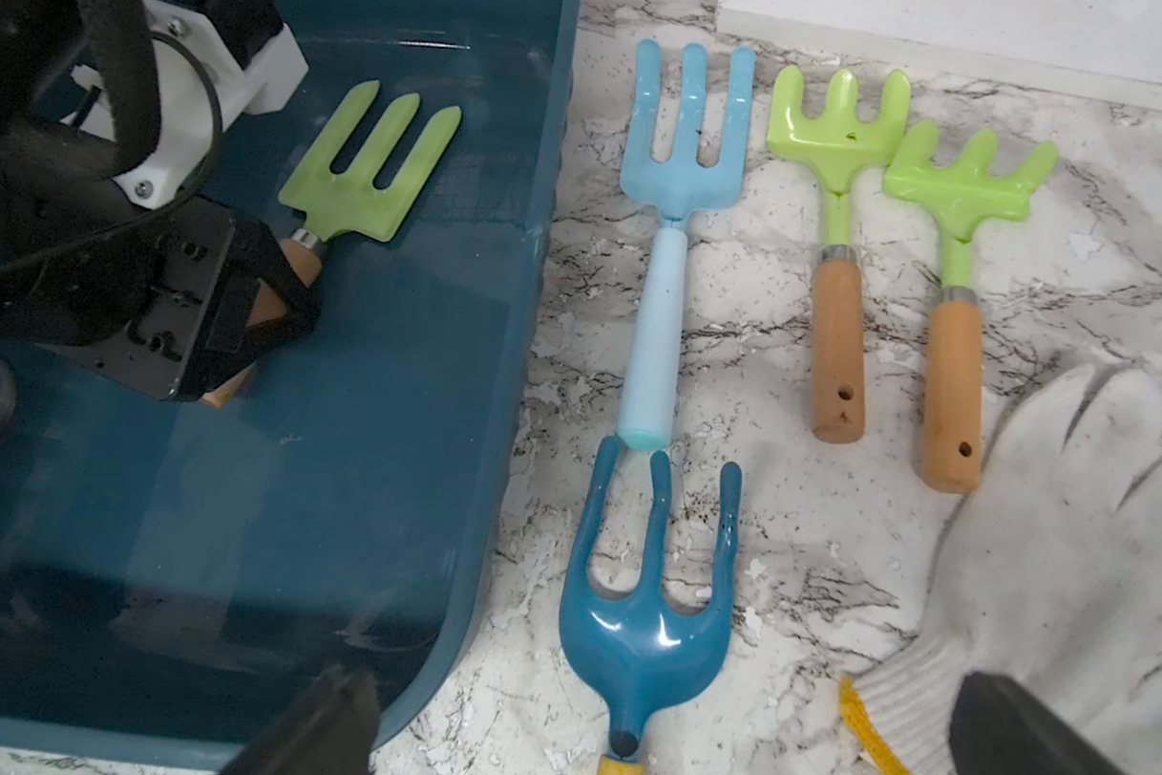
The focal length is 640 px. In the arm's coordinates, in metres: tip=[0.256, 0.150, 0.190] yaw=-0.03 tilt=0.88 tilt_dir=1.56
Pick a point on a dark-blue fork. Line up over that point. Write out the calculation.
Dark-blue fork: at (642, 630)
Where the gripper would land: (659, 684)
Offset right in the picture ≈ -0.007 m
Offset up in the picture ≈ 0.018 m
Picture right, in the arm's axes = (cos(yaw), sin(yaw)) = (cos(-0.03), sin(-0.03)) = (1.000, -0.030)
Picture up, in the arm's axes = (-sin(yaw), cos(yaw)) = (0.030, 1.000)
Move = offset right × picture right + offset up × picture up = -0.007 × (1.000, -0.030) + 0.018 × (0.030, 1.000) = (-0.006, 0.018) m
New position = tip + move = (0.256, 0.150) + (-0.006, 0.018) = (0.250, 0.168) m
Distance to move = √((-0.006)² + 0.018²) = 0.019 m
Lined up before the move (within 0.02 m)? 0.019 < 0.02, so yes
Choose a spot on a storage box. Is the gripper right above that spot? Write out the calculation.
Storage box: at (171, 541)
Where the gripper would land: (659, 684)
Offset right in the picture ≈ -0.215 m
Offset up in the picture ≈ 0.051 m
Picture right, in the arm's axes = (cos(yaw), sin(yaw)) = (cos(-0.03), sin(-0.03)) = (1.000, -0.030)
Picture up, in the arm's axes = (-sin(yaw), cos(yaw)) = (0.030, 1.000)
Move = offset right × picture right + offset up × picture up = -0.215 × (1.000, -0.030) + 0.051 × (0.030, 1.000) = (-0.213, 0.057) m
New position = tip + move = (0.256, 0.150) + (-0.213, 0.057) = (0.043, 0.207) m
Distance to move = √((-0.213)² + 0.057²) = 0.220 m
Lined up (within 0.02 m)? 0.220 ≥ 0.02, so no
